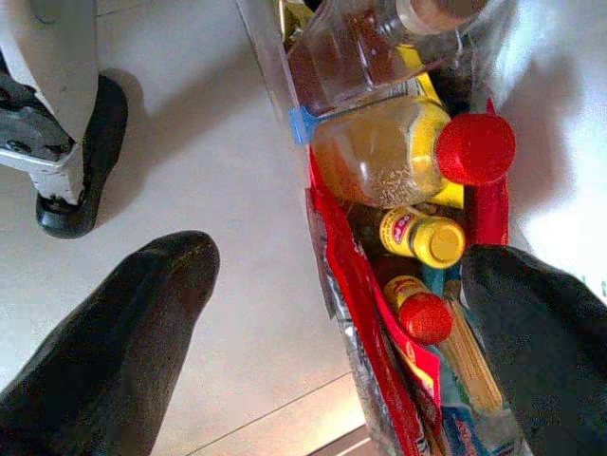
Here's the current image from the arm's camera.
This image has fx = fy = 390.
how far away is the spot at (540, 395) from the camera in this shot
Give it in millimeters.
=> 72 mm
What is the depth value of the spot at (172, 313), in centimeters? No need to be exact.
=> 7 cm
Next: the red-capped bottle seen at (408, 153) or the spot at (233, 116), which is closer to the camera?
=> the red-capped bottle seen at (408, 153)
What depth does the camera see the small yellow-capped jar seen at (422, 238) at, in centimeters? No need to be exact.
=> 23 cm
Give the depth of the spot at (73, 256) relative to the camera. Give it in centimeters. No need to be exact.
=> 53 cm
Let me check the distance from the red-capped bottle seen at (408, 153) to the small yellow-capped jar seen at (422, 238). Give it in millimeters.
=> 52 mm
